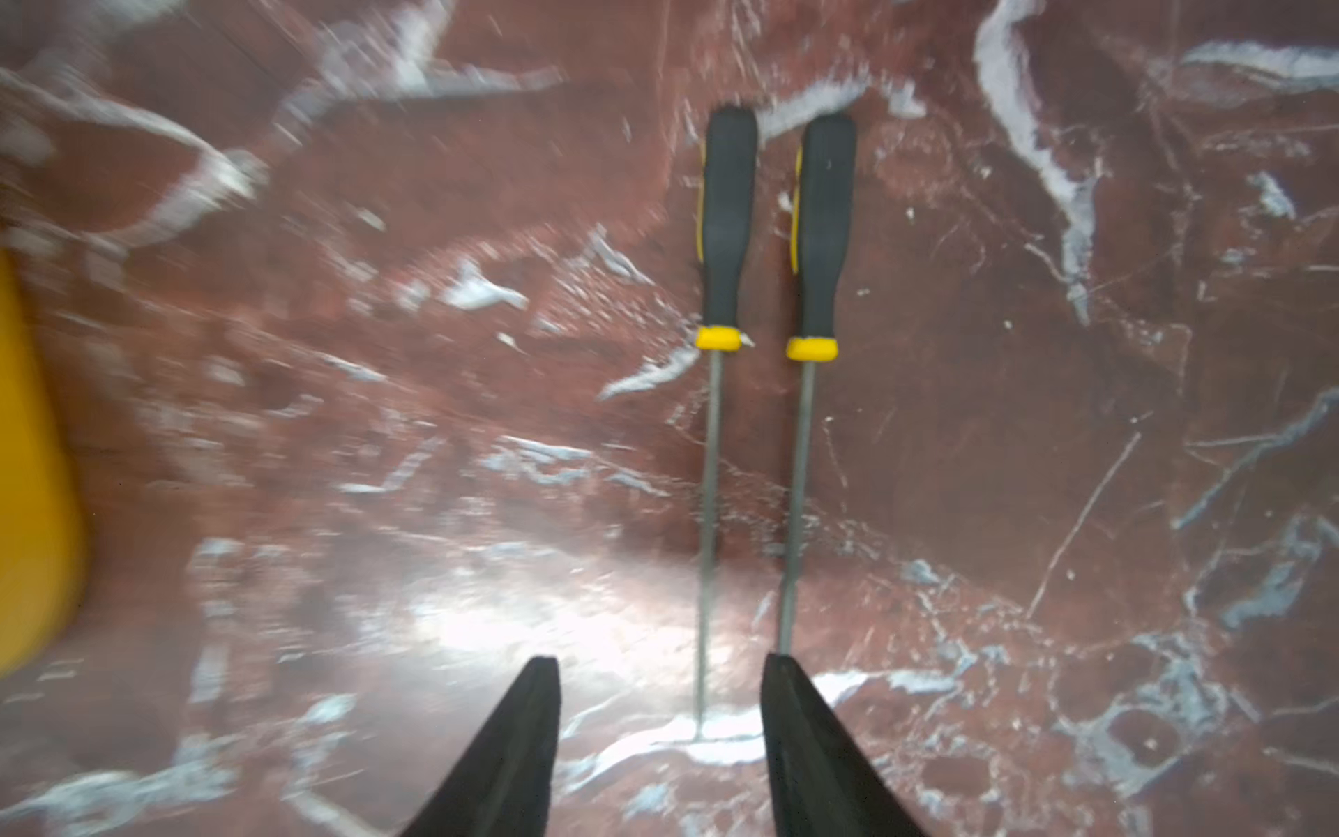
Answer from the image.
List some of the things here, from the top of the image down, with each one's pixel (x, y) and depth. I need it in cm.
- black and yellow screwdriver: [730, 146], 12.7 cm
- black and yellow screwdriver: [823, 197], 12.6 cm
- yellow plastic object: [713, 337], 13.2 cm
- yellow plastic object: [819, 349], 12.9 cm

